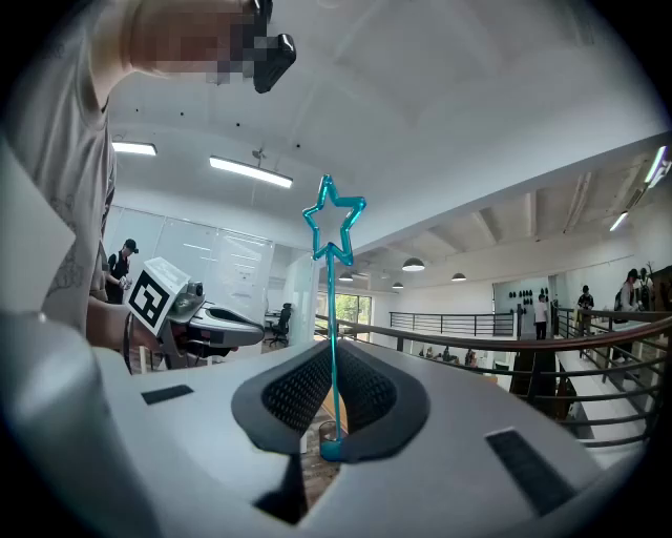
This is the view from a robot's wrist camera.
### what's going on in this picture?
a gripper is around a shiny star-topped stick in a bright indoor space with railings, while someone stands close by on the left and other people are in the background.

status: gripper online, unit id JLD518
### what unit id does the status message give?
it's JLD518

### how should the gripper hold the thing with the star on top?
grip it gently by its thin stem so the star doesn't get bent.

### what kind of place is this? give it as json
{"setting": "large indoor space with white walls, ceiling lights and an upper level with railings"}

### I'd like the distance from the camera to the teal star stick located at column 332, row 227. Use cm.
338 centimeters

